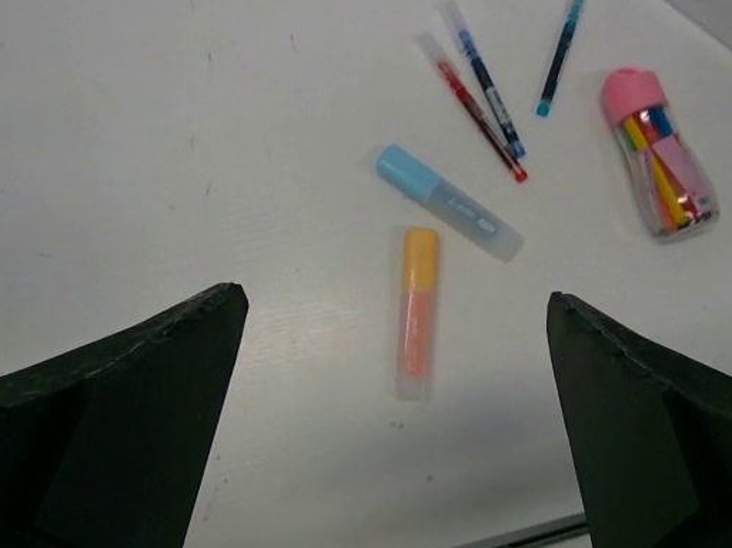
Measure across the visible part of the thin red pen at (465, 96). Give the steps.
True size ~ 14.3 cm
Edge pixels: (421, 33), (523, 180)
Size in the image = sqrt((523 - 421)**2 + (180 - 33)**2) = 179 px
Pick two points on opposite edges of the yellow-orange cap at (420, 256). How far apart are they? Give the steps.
True size ~ 4.2 cm
Edge pixels: (420, 229), (420, 288)
Size in the image = 288 - 229 = 59 px
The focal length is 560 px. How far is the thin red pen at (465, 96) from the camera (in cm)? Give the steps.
Distance = focal length * true size / size in the image = 560 * 14.3 / 179 = 44.7 cm
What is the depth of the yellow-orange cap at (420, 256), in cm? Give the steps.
Distance = focal length * true size / size in the image = 560 * 4.2 / 59 = 39.9 cm
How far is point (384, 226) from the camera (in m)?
0.41
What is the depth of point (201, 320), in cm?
12.3
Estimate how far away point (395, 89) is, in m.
0.43
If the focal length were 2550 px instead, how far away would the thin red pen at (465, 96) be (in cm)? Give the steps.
Distance = focal length * true size / size in the image = 2550 * 14.3 / 179 = 203.7 cm
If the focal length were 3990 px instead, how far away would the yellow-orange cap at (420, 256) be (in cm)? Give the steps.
Distance = focal length * true size / size in the image = 3990 * 4.2 / 59 = 284.0 cm
